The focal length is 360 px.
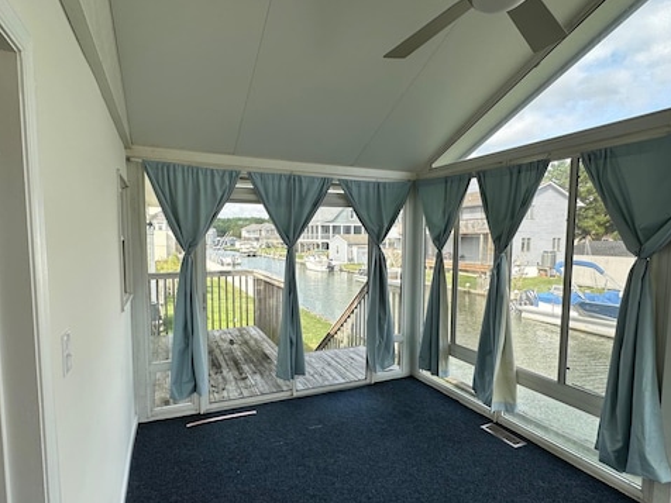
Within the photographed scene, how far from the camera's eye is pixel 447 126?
124 inches

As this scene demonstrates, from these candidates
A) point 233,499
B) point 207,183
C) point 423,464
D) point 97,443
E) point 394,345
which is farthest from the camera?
point 394,345

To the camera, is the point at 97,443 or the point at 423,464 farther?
the point at 423,464

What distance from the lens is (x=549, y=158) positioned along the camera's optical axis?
8.47 ft

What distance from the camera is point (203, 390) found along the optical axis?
2.87 m

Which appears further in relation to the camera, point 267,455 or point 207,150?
point 207,150

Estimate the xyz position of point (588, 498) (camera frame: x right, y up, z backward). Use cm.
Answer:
(150, -148, -215)

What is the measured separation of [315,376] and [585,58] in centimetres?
332

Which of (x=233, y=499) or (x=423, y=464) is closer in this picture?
(x=233, y=499)

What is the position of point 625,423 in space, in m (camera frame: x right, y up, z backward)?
(1.63, -0.98, -2.08)

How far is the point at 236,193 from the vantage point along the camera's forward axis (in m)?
3.12

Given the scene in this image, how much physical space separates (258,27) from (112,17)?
0.72m

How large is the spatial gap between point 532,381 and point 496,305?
0.60m

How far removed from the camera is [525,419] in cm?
282

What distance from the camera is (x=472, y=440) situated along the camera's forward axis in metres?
2.70

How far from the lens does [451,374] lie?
343cm

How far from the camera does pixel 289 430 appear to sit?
9.01 feet

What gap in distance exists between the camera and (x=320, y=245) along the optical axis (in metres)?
3.53

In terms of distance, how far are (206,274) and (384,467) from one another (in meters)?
2.02

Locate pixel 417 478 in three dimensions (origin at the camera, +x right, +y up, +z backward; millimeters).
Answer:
(521, -1461, -2250)

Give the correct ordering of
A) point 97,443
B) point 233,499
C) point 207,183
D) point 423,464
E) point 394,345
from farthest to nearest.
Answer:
point 394,345 > point 207,183 > point 423,464 > point 233,499 > point 97,443

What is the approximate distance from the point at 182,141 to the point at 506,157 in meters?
2.49

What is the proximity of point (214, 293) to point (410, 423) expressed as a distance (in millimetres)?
2066
